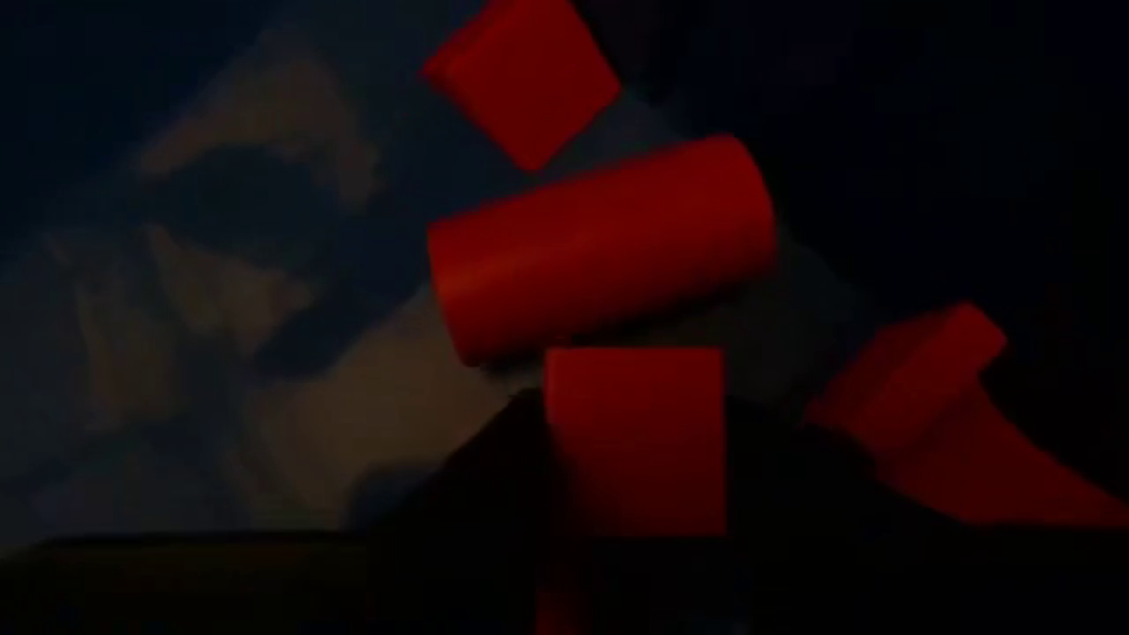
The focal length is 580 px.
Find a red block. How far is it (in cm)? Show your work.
Location: (632, 397)
Edges: (635, 350), (635, 535)
Size in pixels = 535 - 350 = 185 px
Real size ≈ 2.9 cm
Distance from the camera = focal length * real size / size in pixels = 580 * 2.9 / 185 = 9.1 cm
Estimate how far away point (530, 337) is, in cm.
11.2
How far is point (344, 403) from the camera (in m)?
0.13
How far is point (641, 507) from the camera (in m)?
0.09
